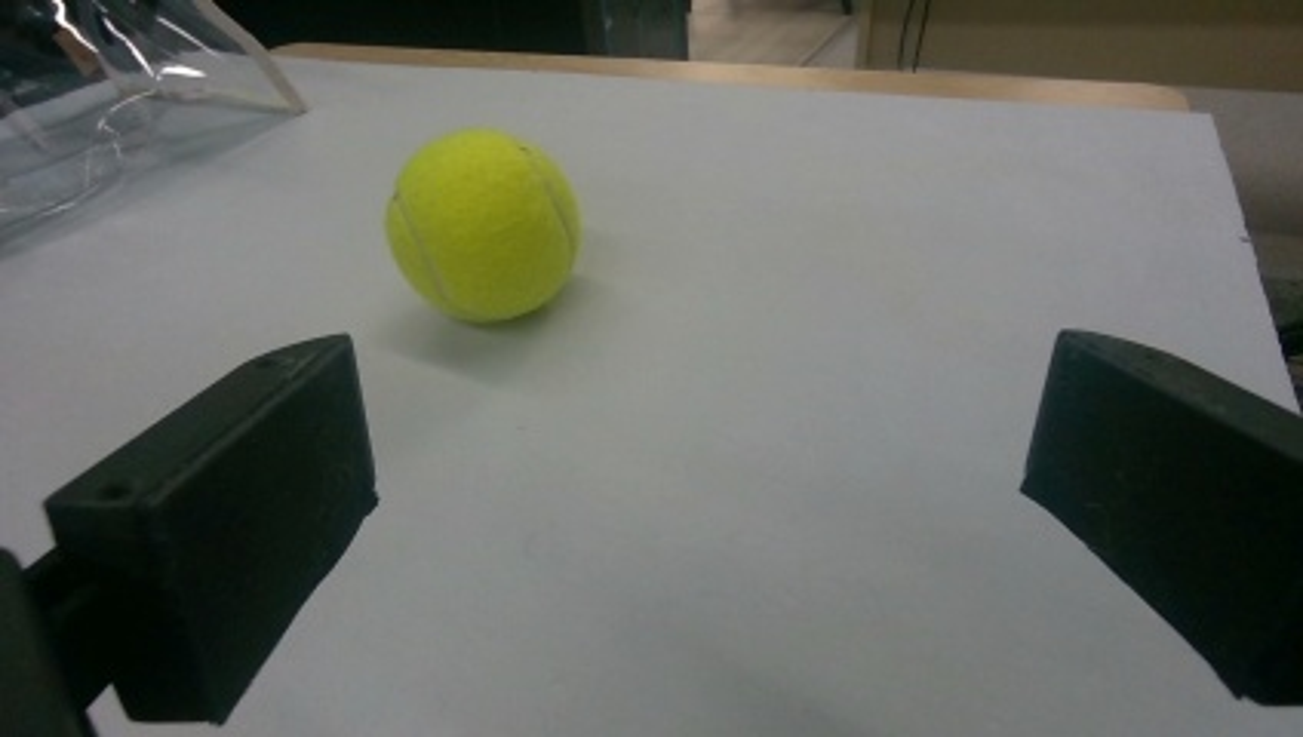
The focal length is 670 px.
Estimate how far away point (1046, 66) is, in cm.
129.5
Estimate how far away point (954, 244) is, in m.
0.260
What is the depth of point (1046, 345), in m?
0.210
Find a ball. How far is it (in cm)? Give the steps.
Pixel: (484, 225)
Endpoints: (413, 155), (554, 296)
Apparent size = √((554 − 413)² + (296 − 155)²) = 199 px
True size ≈ 6.4 cm
Distance = focal length × true size ÷ apparent size = 670 × 6.4 ÷ 199 = 21.5 cm
